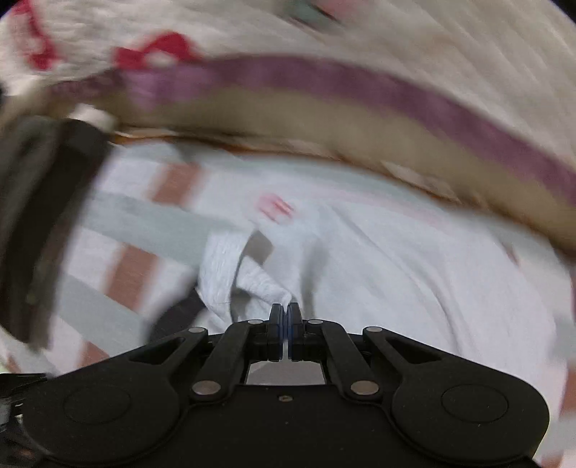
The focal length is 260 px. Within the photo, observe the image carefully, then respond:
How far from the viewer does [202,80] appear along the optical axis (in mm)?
234

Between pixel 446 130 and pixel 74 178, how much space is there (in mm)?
477

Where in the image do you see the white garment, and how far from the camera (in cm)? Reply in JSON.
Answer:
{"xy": [378, 274], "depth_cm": 25.5}

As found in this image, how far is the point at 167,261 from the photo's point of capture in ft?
0.93

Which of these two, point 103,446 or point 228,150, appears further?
point 228,150

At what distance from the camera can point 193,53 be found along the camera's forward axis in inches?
8.13

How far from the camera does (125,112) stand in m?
0.35

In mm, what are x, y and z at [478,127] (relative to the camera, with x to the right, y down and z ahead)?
(186, -117, 187)

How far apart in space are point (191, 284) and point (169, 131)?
252 mm

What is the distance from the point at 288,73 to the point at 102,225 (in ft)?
1.00

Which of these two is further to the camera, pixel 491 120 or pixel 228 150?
pixel 228 150

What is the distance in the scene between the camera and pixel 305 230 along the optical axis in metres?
0.28

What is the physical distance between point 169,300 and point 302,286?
0.464 ft

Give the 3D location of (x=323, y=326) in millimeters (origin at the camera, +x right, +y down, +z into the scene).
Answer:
(15, 28, 98)

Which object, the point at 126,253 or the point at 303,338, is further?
the point at 126,253

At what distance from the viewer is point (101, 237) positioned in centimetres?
30.5

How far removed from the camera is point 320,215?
0.941 ft

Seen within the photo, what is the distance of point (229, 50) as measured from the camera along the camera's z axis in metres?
0.21

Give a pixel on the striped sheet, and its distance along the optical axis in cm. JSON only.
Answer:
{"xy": [144, 223], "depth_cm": 30.4}
